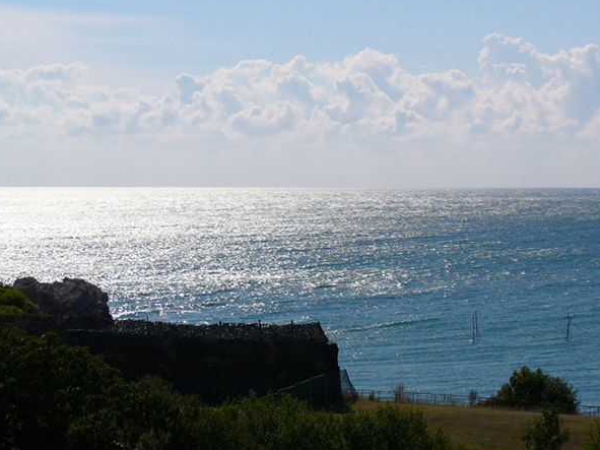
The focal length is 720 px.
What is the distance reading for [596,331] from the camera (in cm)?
7610

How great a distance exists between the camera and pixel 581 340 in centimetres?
7245

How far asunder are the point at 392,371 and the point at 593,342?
72.8ft

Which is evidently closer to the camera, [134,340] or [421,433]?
[421,433]

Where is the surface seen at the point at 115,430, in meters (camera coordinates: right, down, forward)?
(-4.89, 5.44, 19.79)

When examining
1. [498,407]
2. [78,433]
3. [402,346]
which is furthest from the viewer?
[402,346]

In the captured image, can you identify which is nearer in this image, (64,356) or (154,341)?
(64,356)

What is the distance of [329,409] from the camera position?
1430 inches

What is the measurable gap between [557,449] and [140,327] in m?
24.8

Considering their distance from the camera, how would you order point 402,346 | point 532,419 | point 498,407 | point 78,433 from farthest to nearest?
point 402,346
point 498,407
point 532,419
point 78,433

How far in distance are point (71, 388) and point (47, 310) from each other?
54.4 m

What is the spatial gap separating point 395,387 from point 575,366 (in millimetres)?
17341

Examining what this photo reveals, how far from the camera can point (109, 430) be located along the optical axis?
64.6 ft

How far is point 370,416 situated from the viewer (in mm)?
23439

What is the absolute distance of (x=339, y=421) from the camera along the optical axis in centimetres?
2318

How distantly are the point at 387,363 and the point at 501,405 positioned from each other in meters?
28.0

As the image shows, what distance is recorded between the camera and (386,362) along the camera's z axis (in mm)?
68616

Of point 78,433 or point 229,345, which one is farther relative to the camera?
point 229,345

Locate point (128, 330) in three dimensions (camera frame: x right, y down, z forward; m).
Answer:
(-9.72, 5.99, 42.10)

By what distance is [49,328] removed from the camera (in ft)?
135

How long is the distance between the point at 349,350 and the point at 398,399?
32.3 m

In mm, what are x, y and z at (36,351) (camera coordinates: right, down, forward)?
(-7147, 3435, 20303)

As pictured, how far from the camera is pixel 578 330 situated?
76.5 meters
